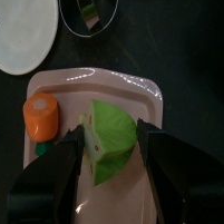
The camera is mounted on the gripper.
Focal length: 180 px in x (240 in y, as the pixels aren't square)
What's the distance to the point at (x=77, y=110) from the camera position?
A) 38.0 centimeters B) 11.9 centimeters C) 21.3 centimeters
C
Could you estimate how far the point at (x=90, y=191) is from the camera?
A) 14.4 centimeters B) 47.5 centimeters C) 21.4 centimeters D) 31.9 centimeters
C
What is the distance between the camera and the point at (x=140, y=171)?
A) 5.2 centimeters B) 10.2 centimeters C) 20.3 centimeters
C
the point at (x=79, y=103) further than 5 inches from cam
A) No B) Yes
B
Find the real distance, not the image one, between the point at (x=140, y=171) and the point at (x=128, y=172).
1.4 centimeters.
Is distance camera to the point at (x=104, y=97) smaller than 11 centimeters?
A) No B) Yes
A
